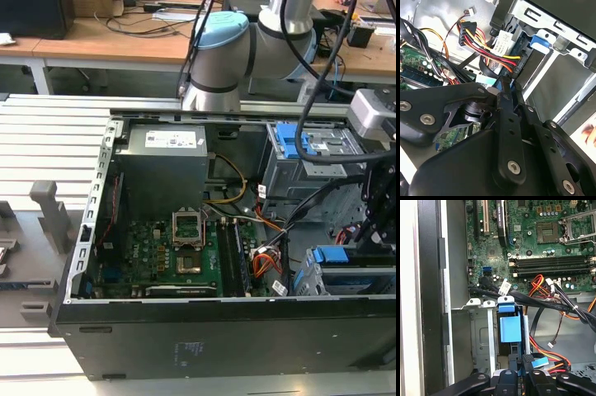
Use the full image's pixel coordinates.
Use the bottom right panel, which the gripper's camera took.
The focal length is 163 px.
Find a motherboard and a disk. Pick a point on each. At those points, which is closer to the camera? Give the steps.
Motherboard: pixel (542, 241), depth ≈ 31.4 cm
Disk: pixel (510, 329), depth ≈ 16.9 cm
Depths: 16.9 < 31.4
Closer: disk
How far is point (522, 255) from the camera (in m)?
0.314
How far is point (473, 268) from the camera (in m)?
0.315
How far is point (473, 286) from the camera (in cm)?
27.7
